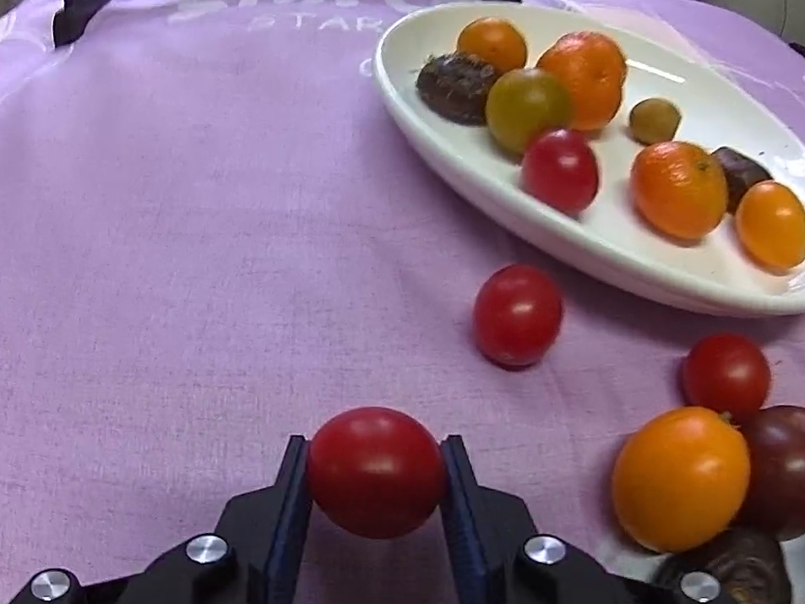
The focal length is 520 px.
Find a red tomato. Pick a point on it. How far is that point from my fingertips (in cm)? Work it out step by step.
Where the fingertips would meet: at (372, 460), depth ≈ 13.1 cm
Red tomato: at (375, 474), depth ≈ 10.2 cm
Ahead = object depth − fingertip depth = 10.2 − 13.1 = -2.9 cm
Right of the fingertips ≈ 0.1 cm
Down from the fingertips ≈ -0.5 cm
Total distance = √(ahead² + right² + down²) = √((-2.9)² + 0.1² + (-0.5)²) = 2.9 cm
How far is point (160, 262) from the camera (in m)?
0.170
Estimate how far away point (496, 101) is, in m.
0.195
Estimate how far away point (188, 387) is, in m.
0.144
